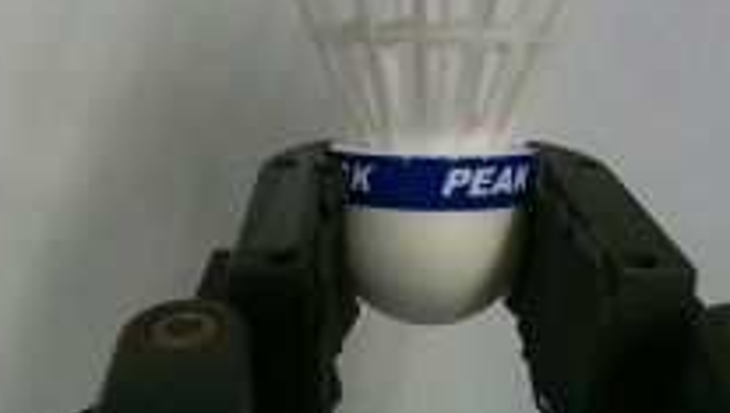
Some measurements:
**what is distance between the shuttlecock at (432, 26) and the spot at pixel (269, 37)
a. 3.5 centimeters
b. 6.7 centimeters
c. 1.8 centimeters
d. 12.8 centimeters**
d

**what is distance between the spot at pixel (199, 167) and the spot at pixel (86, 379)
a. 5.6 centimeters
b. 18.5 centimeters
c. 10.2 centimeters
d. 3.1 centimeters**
a

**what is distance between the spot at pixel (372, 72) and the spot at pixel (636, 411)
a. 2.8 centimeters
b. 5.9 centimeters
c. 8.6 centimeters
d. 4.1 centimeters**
d

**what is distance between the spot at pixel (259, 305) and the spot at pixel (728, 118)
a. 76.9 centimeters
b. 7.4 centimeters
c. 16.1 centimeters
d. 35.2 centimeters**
c

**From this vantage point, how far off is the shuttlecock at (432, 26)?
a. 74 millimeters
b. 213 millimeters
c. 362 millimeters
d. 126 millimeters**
a

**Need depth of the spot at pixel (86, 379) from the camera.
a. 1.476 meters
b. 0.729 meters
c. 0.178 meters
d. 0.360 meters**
c

